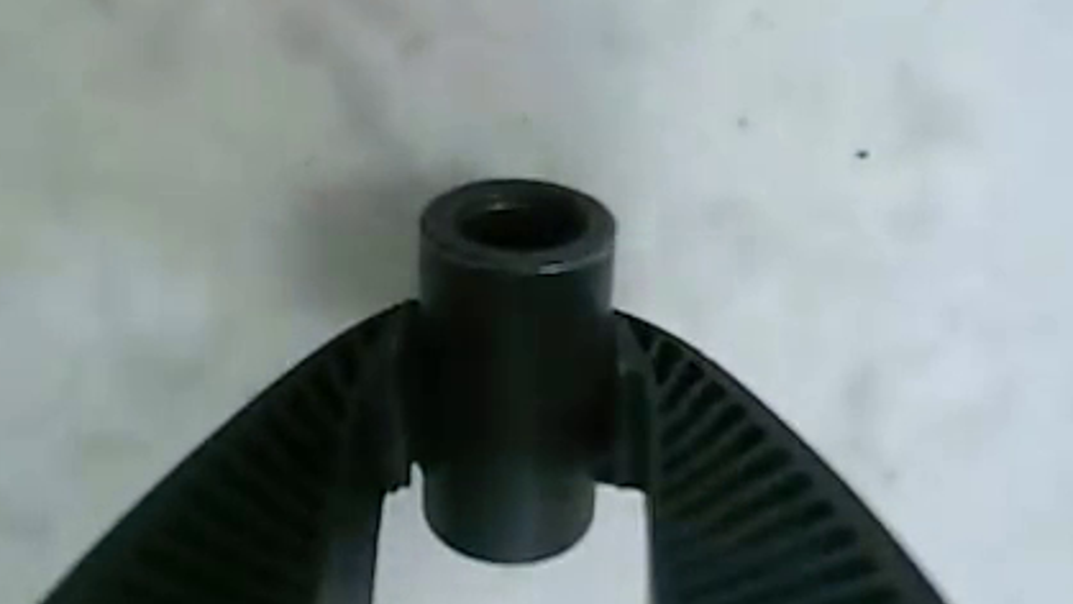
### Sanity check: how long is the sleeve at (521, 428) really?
About 4.0 centimeters

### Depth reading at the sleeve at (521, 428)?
About 11.3 centimeters

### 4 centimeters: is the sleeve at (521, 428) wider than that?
No

